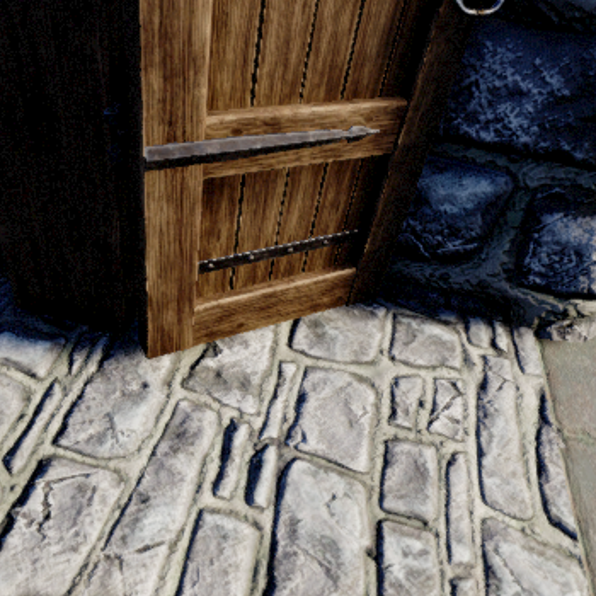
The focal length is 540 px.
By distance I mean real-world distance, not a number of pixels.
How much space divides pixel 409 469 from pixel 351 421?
20cm

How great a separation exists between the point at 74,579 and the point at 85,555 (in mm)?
51

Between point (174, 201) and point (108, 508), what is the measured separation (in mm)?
725

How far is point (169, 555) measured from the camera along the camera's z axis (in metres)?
1.19

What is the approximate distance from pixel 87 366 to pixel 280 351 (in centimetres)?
57

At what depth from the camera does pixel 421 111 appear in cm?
144

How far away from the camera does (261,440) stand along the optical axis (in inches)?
56.9

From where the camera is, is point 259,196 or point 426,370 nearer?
point 259,196

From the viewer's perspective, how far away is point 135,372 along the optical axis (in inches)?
60.7

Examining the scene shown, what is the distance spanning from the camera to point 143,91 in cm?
104

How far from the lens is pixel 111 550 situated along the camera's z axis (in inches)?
46.4

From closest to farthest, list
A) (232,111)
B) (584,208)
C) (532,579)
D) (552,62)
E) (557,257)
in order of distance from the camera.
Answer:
(232,111)
(532,579)
(552,62)
(584,208)
(557,257)

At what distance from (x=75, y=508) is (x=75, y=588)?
18 centimetres

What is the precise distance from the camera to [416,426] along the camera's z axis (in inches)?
61.3

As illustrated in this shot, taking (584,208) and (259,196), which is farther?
(584,208)

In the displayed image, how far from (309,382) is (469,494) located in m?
0.52

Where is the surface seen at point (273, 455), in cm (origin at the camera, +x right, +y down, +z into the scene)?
(-7, 41, 142)

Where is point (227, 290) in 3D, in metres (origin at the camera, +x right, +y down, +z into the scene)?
(-0.21, -0.02, 1.58)

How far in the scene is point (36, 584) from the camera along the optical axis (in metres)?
1.11

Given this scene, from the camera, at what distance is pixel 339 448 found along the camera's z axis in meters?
1.46

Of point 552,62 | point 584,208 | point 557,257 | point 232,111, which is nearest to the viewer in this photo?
point 232,111

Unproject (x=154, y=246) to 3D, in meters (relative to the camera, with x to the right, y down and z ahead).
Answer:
(-0.35, -0.13, 1.30)
